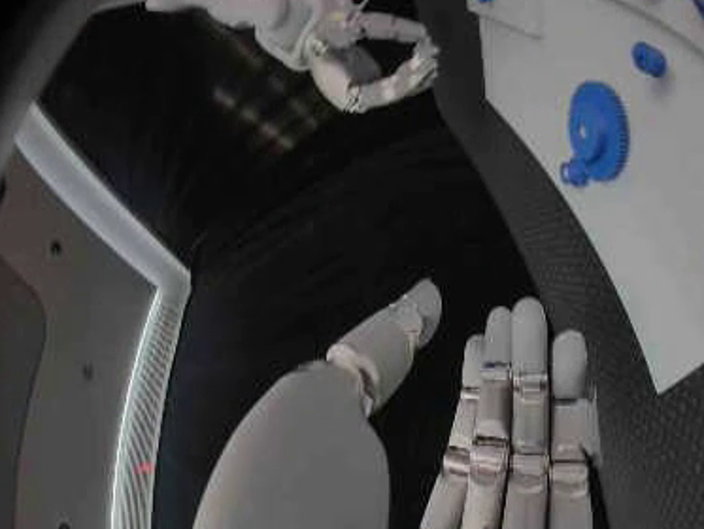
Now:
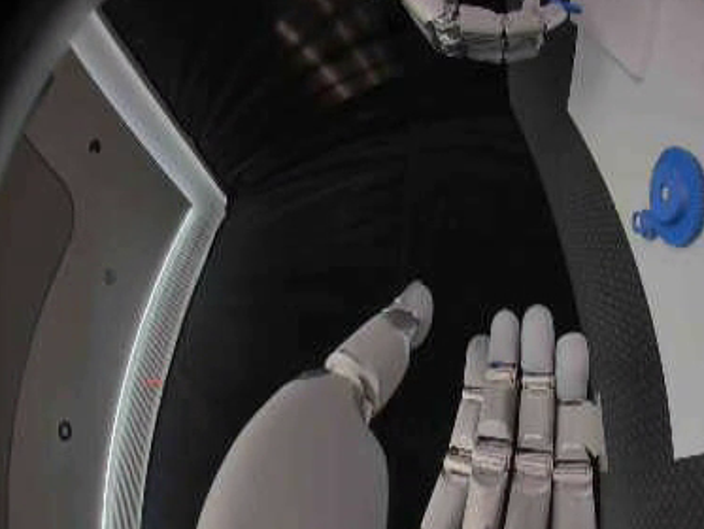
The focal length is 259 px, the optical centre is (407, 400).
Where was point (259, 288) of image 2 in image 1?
[233, 352]
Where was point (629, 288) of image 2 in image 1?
[575, 242]
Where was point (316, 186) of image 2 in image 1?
[273, 240]
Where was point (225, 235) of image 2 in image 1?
[194, 308]
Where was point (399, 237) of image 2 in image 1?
[359, 269]
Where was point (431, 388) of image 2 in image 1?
[413, 405]
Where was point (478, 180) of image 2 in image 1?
[426, 194]
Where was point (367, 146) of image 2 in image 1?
[316, 190]
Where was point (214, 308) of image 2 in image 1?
[193, 383]
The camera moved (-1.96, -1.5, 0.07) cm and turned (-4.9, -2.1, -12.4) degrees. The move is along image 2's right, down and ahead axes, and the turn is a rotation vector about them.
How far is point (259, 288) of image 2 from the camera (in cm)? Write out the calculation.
Match in image 1: (233, 352)
Lens distortion: too large to triangulate
Estimated depth: about 96.8 cm
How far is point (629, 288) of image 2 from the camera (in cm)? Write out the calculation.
Match in image 1: (575, 242)
Lens distortion: too large to triangulate
Estimated depth: about 19.1 cm
